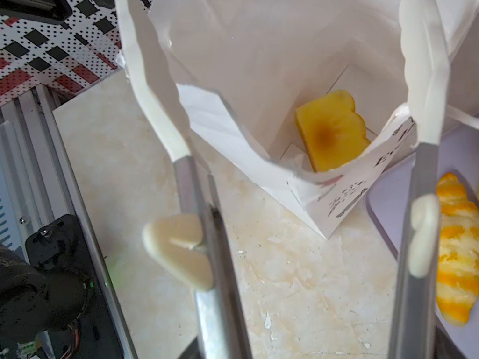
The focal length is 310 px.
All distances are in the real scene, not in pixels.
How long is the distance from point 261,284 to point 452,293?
218mm

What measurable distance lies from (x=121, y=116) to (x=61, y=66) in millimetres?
133

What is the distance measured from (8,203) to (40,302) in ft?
0.740

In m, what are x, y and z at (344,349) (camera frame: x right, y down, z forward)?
(0.120, 0.181, 0.342)

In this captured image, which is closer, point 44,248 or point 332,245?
point 332,245

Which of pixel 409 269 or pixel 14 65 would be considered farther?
pixel 14 65

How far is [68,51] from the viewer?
549 mm

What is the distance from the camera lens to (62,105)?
556mm

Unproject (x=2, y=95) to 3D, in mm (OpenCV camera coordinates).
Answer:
(-344, -119, 576)

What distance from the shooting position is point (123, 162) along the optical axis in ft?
1.631

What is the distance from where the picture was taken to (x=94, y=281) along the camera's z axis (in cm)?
45.6

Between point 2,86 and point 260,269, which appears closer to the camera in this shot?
point 260,269

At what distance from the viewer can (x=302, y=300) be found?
0.371 m

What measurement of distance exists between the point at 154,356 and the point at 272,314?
149mm

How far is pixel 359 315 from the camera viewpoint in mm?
345

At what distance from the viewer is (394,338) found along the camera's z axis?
0.067 m

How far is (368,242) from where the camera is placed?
360 mm
